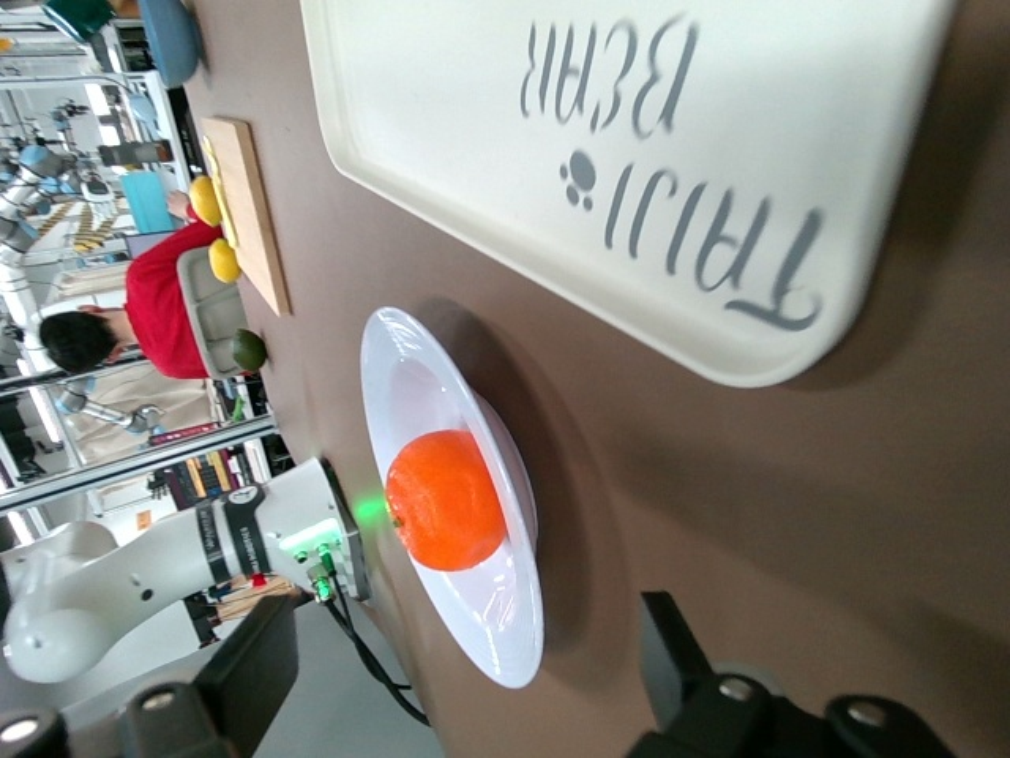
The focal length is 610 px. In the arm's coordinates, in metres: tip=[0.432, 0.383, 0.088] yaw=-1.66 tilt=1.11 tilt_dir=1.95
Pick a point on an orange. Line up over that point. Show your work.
Orange: at (439, 488)
Spot straight below the gripper: (704, 494)
Error right in the image ≈ -0.117 m
Error up in the image ≈ -0.064 m
Image right, in the arm's axes = (cos(yaw), sin(yaw)) = (cos(-1.66), sin(-1.66)) = (-0.089, -0.996)
Image up, in the arm's axes = (-sin(yaw), cos(yaw)) = (0.996, -0.089)
Move = error right * image right + error up * image up = -0.117 * (-0.089, -0.996) + (-0.064) * (0.996, -0.089) = (-0.053, 0.122) m
Goal = tip + move = (0.432, 0.383) + (-0.053, 0.122) = (0.379, 0.505) m
Length of the move = sqrt((-0.053)^2 + 0.122^2) = 0.133 m
Lined up before moving (within 0.02 m)? 0.133 >= 0.02, so no
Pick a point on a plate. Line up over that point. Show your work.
Plate: at (490, 604)
Spot straight below the gripper: (704, 494)
Error right in the image ≈ -0.111 m
Error up in the image ≈ -0.157 m
Image right, in the arm's axes = (cos(yaw), sin(yaw)) = (cos(-1.66), sin(-1.66)) = (-0.089, -0.996)
Image up, in the arm's axes = (-sin(yaw), cos(yaw)) = (0.996, -0.089)
Move = error right * image right + error up * image up = -0.111 * (-0.089, -0.996) + (-0.157) * (0.996, -0.089) = (-0.146, 0.125) m
Goal = tip + move = (0.432, 0.383) + (-0.146, 0.125) = (0.286, 0.508) m
Length of the move = sqrt((-0.146)^2 + 0.125^2) = 0.192 m
Lined up before moving (within 0.02 m)? 0.192 >= 0.02, so no
